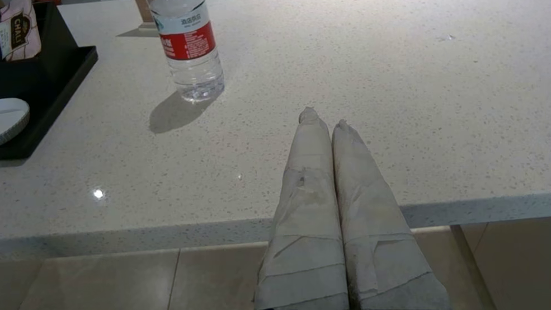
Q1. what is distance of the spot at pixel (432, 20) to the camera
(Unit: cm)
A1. I'd say 56.7 cm.

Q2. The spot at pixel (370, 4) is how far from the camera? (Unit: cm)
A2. About 63.5 cm from the camera.

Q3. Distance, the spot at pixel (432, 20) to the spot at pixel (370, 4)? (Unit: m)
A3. 0.120 m or so.

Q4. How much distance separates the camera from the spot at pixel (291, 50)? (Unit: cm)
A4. That's 54.9 cm.

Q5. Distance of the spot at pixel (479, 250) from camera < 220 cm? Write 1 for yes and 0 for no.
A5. 1

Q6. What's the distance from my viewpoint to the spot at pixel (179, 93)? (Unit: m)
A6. The camera is 0.487 m from the spot at pixel (179, 93).

